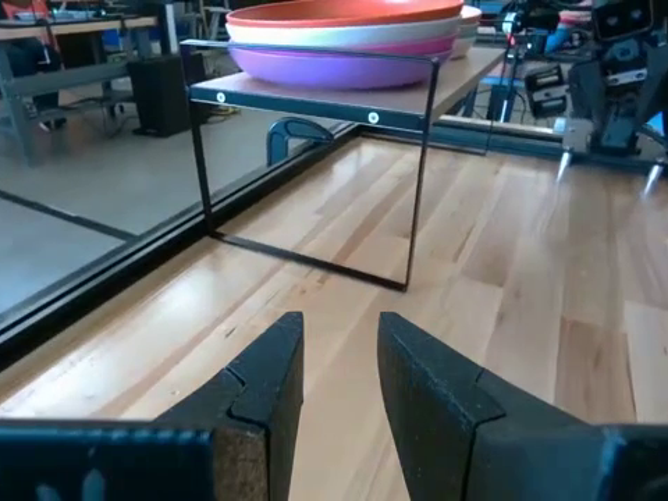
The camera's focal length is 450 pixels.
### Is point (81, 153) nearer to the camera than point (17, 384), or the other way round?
Point (17, 384).

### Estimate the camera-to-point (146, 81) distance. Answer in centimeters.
Approximately 342.4 cm.

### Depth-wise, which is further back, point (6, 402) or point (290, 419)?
Point (6, 402).

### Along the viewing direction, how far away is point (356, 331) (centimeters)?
Approximately 33.3 cm.

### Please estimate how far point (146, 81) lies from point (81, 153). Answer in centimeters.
Approximately 75.6 cm.

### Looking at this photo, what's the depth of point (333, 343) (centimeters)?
Approximately 32.1 cm.

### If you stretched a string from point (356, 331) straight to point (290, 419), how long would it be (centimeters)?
Approximately 25.9 cm.

